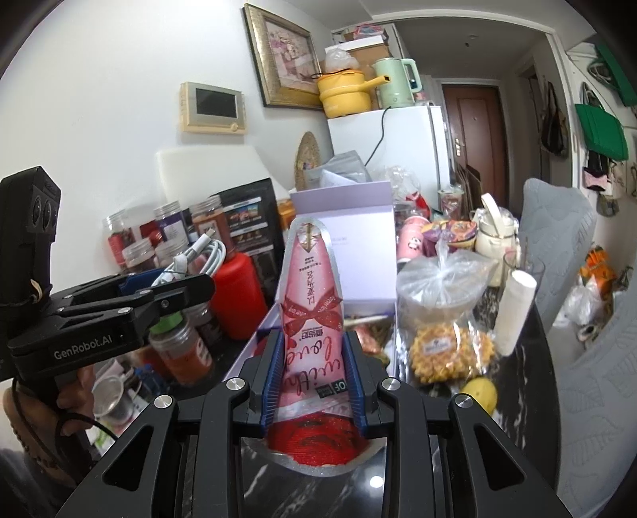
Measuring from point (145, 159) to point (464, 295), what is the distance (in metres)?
0.678

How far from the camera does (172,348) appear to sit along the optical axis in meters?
0.324

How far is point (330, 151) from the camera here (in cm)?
117.7

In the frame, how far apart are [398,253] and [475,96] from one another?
12.217 ft

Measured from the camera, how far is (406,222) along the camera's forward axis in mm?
605

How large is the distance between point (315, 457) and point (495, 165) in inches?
160.69

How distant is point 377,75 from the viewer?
800mm

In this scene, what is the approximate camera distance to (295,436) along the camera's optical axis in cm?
8.8

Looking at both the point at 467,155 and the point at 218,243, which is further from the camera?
the point at 467,155

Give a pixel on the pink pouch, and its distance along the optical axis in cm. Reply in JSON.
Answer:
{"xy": [313, 302], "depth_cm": 13.1}

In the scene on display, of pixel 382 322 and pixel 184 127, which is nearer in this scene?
pixel 382 322

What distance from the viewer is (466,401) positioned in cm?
6.4

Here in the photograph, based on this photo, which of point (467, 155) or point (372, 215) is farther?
point (467, 155)

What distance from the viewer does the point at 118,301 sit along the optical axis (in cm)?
9.8

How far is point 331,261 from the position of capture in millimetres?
145

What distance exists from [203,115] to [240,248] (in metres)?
0.391

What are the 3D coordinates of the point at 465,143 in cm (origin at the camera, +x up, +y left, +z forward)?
(190.3, -225.2, 276.1)

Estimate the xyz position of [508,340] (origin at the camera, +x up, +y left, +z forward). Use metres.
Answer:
(-0.103, -0.294, 0.272)
